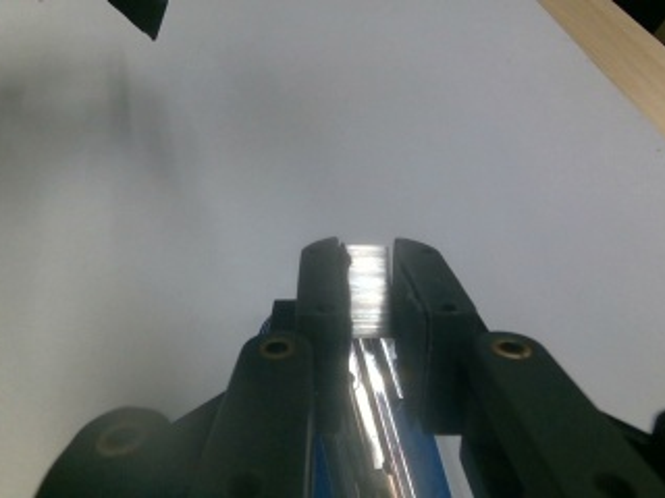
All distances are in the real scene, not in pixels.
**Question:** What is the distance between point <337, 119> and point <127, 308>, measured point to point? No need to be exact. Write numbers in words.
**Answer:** one hundred sixty millimetres

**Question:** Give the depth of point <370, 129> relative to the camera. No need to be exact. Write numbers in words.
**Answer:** two hundred seventy millimetres

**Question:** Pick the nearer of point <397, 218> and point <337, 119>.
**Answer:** point <397, 218>

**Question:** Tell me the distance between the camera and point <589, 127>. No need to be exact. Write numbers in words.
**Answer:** two hundred seventy-four millimetres

